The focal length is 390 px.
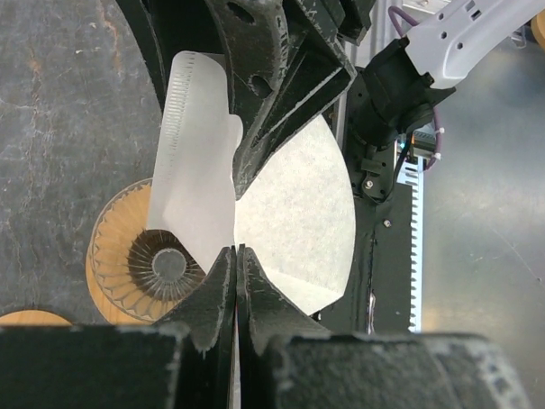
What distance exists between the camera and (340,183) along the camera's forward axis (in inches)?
7.44

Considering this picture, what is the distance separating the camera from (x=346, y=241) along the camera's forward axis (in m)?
0.190

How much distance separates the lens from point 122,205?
29.4cm

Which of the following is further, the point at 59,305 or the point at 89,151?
the point at 89,151

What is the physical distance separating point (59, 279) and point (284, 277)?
322 mm

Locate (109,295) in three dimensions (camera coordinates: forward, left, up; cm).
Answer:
(27.0, 11.7, -6.5)

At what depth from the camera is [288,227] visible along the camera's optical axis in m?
0.180

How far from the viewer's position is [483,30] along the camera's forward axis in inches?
13.93

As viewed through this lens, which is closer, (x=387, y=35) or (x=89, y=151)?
(x=89, y=151)

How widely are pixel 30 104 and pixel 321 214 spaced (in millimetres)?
430

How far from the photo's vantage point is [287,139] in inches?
6.56

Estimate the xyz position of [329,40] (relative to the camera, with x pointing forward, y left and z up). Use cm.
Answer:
(12.7, -1.8, 5.3)

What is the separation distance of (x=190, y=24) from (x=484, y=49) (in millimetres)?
333

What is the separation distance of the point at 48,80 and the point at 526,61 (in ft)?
2.409

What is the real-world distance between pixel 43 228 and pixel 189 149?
0.327 metres

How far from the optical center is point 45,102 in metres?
0.455

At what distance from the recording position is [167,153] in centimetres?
17.3

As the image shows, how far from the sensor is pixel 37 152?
43.3 centimetres

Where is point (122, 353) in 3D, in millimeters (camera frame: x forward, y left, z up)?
(32, 13, -13)

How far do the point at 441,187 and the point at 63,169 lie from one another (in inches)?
19.22

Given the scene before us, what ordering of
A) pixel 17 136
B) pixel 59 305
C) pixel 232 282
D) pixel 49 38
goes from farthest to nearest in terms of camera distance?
pixel 49 38, pixel 17 136, pixel 59 305, pixel 232 282

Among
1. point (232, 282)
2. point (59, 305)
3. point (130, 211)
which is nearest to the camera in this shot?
point (232, 282)

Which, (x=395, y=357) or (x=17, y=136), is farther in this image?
(x=17, y=136)
